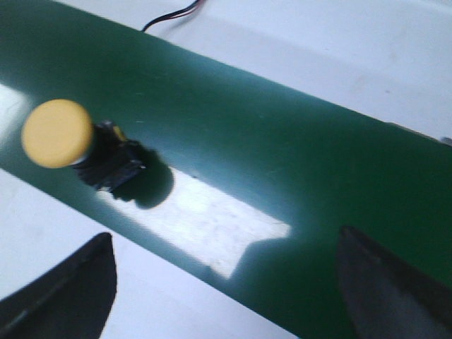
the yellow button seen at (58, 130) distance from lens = 18.9 cm
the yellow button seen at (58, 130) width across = 3.9 cm
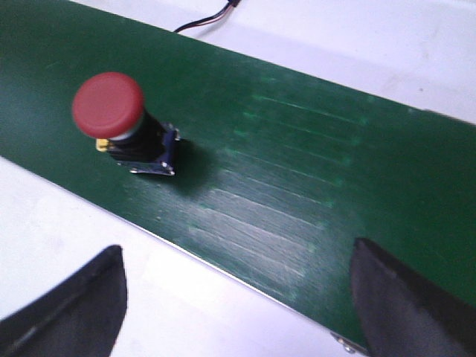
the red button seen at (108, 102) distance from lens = 18.5 cm
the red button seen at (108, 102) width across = 3.7 cm
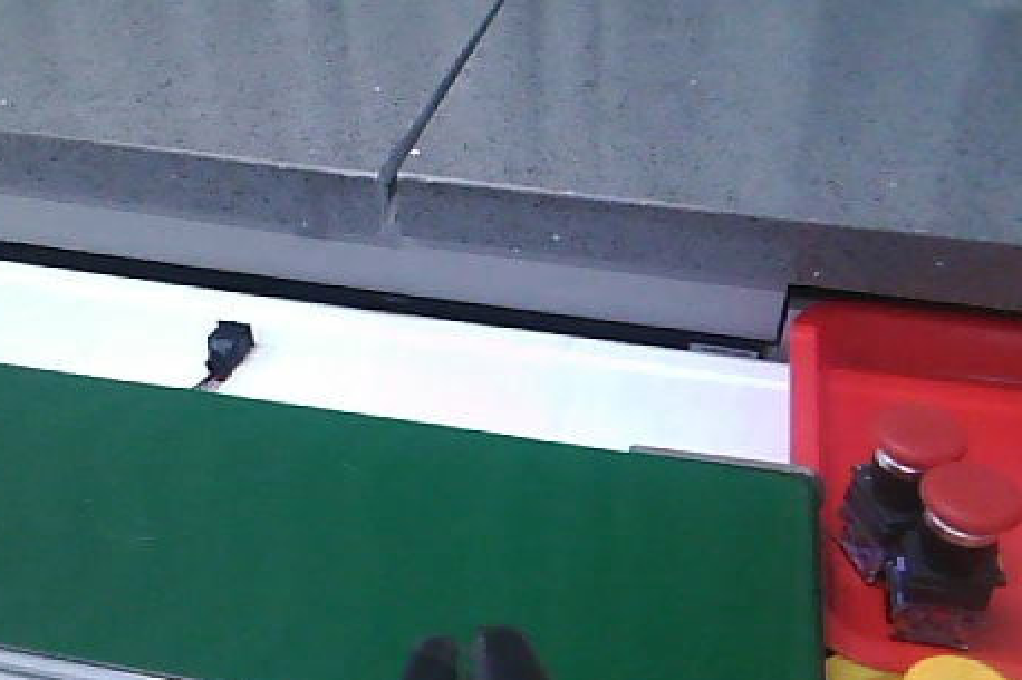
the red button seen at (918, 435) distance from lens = 45.6 cm
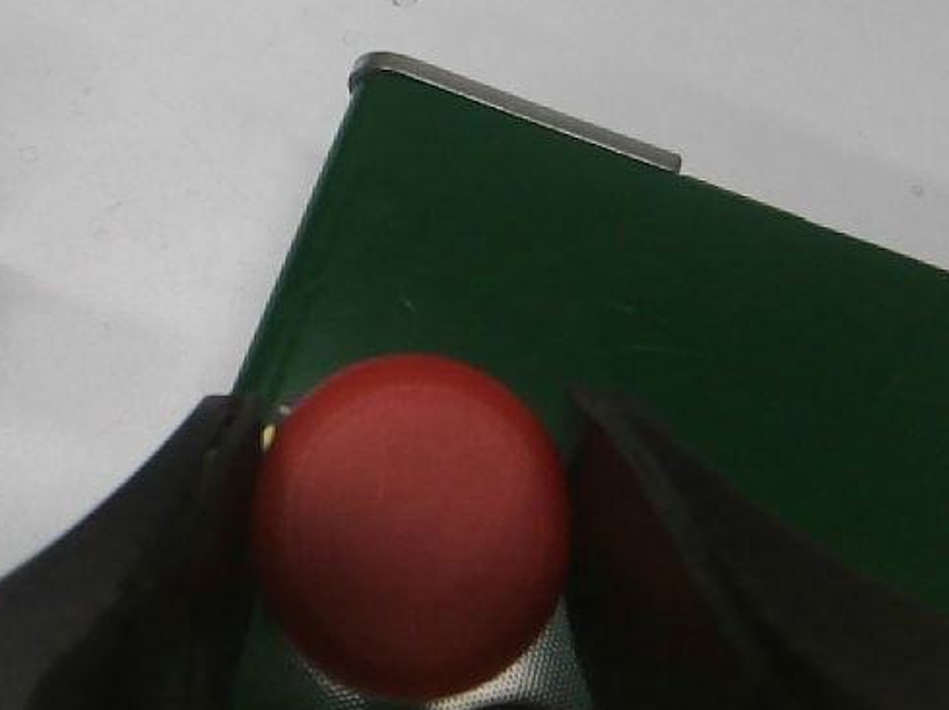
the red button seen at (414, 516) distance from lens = 10.4 cm
